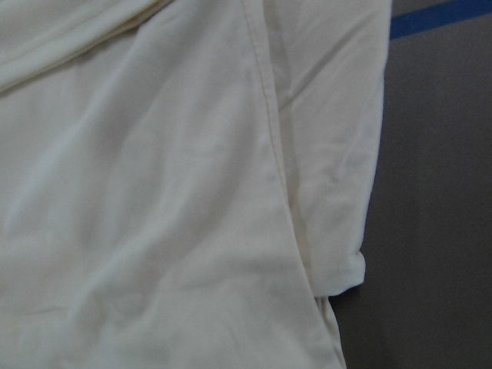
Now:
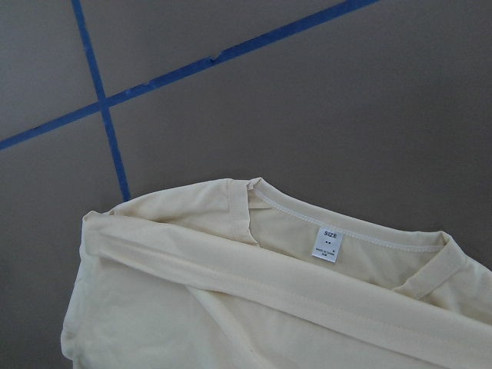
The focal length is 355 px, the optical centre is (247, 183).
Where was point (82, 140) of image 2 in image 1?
out of view
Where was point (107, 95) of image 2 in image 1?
out of view
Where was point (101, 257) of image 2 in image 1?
out of view
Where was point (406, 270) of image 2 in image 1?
out of view
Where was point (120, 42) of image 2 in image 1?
out of view
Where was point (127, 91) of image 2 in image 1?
out of view
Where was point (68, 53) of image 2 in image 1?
out of view
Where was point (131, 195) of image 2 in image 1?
out of view
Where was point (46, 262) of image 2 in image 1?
out of view
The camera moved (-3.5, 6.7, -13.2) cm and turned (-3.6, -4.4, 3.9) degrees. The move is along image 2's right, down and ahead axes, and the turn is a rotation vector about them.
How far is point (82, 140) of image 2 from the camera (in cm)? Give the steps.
Same point in image 1: out of view, so can't triangulate
Depth by eye: about 37.1 cm
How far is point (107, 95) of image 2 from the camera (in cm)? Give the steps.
Same point in image 1: out of view, so can't triangulate
Depth by eye: about 36.0 cm
